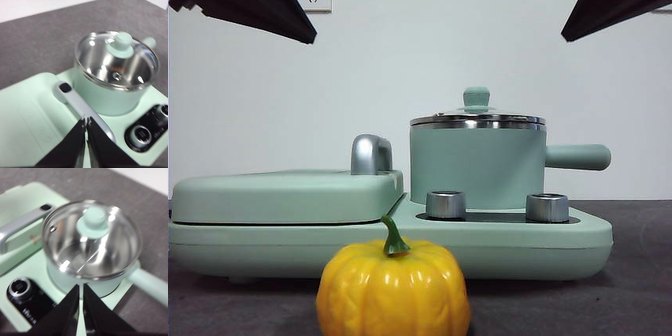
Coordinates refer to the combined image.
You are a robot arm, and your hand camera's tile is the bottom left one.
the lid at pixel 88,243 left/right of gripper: right
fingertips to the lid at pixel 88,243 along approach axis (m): 0.181
